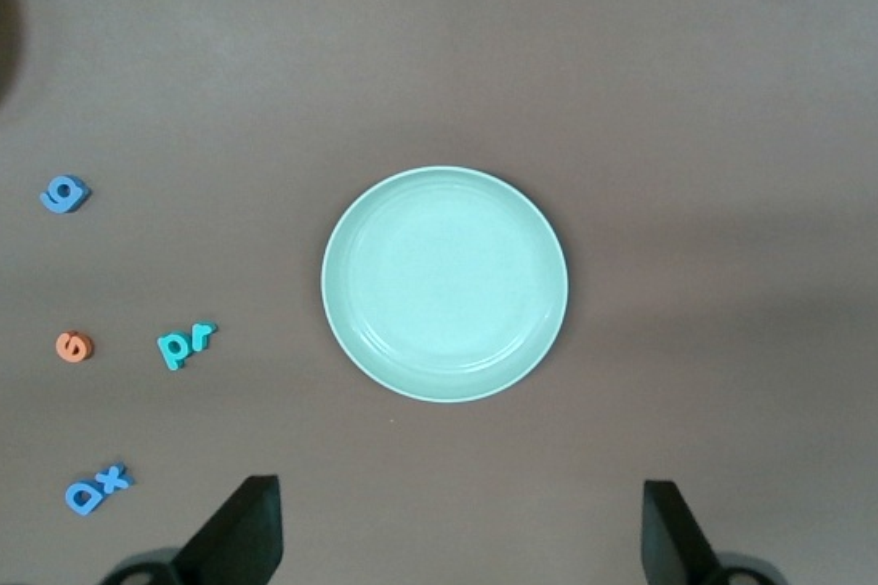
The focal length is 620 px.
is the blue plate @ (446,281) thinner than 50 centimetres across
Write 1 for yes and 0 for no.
1
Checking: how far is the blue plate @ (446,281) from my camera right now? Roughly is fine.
20 inches.
